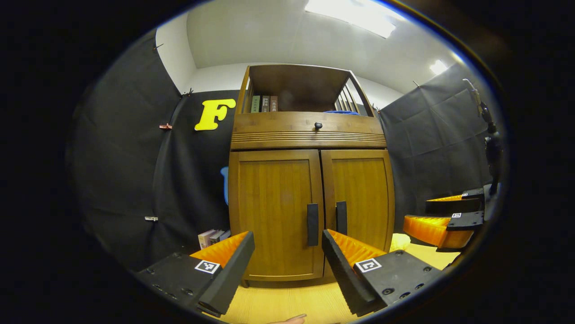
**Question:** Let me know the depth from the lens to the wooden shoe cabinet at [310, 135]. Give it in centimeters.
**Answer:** Around 45 centimetres.

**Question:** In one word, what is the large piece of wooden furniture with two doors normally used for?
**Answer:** Storage

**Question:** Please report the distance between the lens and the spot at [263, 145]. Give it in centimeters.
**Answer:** Around 43 centimetres.

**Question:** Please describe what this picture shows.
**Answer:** A fisheye view shows a gripper with black and orange fingers in front of a closed wooden cabinet, with black fabric panels on either side and a yellow letter F to the left.

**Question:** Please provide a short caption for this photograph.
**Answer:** Robot gripper facing a wooden cabinet

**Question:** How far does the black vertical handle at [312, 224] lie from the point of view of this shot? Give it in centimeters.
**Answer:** Around 35 centimetres.

